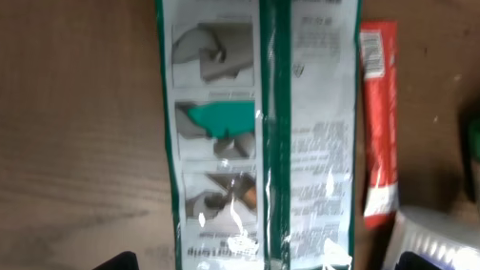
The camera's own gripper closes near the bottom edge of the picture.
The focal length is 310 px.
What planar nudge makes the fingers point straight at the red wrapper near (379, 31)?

Right: 3.2 inches, up: 2.2 inches

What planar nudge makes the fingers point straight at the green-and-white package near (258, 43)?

Left: 0.2 inches, up: 2.0 inches

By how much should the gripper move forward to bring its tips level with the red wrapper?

Around 6.7 inches

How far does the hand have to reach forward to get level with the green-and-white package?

Around 5.4 inches

